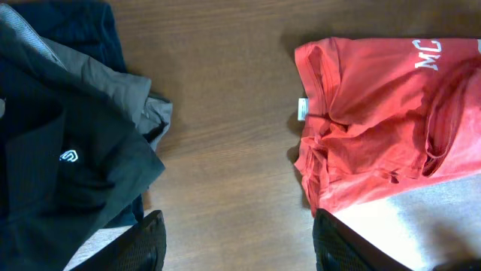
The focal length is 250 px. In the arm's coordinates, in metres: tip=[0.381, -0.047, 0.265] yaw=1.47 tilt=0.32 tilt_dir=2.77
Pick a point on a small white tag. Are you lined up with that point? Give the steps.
Small white tag: at (303, 111)
Spot straight below the gripper: (224, 130)
Offset right in the image ≈ 0.119 m
Offset up in the image ≈ 0.029 m
Image right, in the arm's axes = (cos(yaw), sin(yaw)) = (cos(1.47), sin(1.47)) = (0.101, 0.995)
Image up, in the arm's axes = (-sin(yaw), cos(yaw)) = (-0.995, 0.101)
Move = offset right * image right + offset up * image up = 0.119 * (0.101, 0.995) + 0.029 * (-0.995, 0.101) = (-0.017, 0.121) m
New position = tip + move = (0.381, -0.047) + (-0.017, 0.121) = (0.364, 0.074) m
Distance to move = sqrt((-0.017)^2 + 0.121^2) = 0.122 m
Lined up (within 0.02 m)? 0.122 >= 0.02, so no
